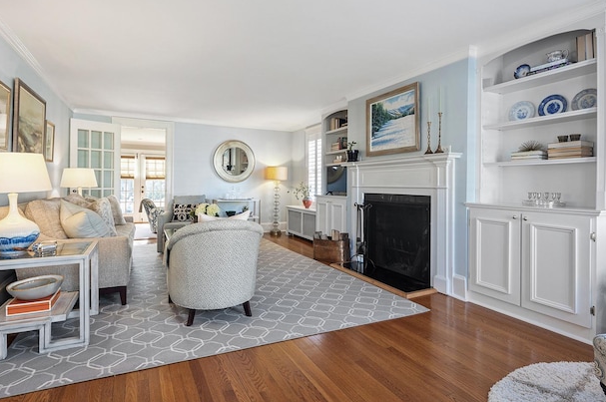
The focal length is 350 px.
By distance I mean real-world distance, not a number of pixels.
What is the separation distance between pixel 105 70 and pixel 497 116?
425cm

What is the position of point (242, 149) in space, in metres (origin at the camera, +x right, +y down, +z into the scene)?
(-1.31, -1.12, 7.59)

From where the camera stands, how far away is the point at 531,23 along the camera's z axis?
290 cm

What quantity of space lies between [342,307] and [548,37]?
293 cm

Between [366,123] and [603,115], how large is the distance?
2547mm

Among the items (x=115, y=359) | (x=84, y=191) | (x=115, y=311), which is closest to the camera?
(x=115, y=359)

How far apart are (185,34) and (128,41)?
0.59m

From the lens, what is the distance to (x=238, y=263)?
2.76 meters

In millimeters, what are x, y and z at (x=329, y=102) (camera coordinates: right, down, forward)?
(424, -1563, 5612)

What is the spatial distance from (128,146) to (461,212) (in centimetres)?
981

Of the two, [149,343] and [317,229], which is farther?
[317,229]

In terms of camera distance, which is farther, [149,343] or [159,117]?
[159,117]

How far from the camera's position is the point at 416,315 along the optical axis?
10.1 feet

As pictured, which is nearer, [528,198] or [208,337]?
[208,337]

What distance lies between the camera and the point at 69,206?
11.0ft

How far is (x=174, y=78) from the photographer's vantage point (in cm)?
430

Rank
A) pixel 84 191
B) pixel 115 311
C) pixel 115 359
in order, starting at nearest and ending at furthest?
pixel 115 359 < pixel 115 311 < pixel 84 191

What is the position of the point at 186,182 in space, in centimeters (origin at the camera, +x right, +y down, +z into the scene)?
(-233, -38, 704)

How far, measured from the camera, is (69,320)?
2869 millimetres

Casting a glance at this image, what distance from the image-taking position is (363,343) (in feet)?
8.29

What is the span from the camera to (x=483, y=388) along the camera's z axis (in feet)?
6.51

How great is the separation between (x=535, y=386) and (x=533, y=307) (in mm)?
1128

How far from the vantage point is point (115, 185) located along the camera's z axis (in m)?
6.21
